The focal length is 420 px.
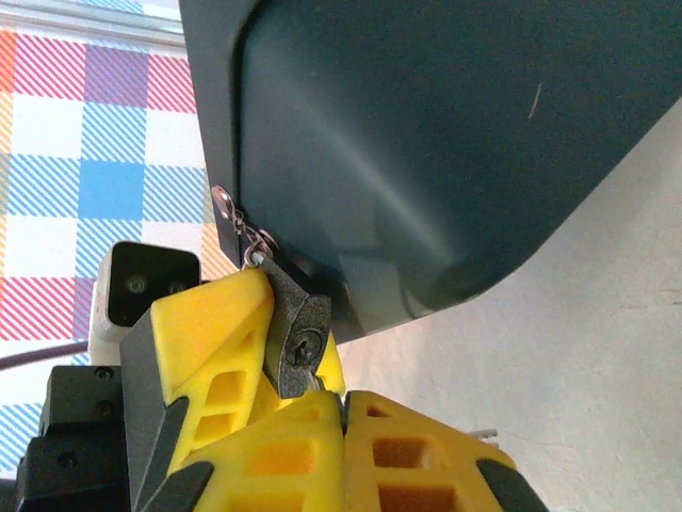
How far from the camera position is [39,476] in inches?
4.92

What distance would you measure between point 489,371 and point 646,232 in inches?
4.42

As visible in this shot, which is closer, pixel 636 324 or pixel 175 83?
pixel 636 324

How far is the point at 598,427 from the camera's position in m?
0.166

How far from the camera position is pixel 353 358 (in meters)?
0.447

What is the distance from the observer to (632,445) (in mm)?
152

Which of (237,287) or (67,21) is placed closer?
(237,287)

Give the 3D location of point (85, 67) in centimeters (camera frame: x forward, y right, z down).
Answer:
(62.3, -37.6, -28.5)

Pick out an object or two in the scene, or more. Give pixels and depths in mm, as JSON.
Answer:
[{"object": "padlock", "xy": [296, 339], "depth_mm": 114}]

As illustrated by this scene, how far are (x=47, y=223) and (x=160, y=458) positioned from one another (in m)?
0.618

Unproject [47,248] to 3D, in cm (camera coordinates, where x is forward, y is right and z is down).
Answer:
(59.4, -41.3, -1.4)

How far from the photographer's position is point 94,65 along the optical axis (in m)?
0.627

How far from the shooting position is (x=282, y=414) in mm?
79

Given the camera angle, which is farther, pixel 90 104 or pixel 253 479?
pixel 90 104

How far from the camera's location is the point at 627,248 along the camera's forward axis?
156mm

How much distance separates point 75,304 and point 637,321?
663mm

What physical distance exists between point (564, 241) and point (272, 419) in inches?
6.28

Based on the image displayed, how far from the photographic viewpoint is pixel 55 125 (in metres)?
0.607
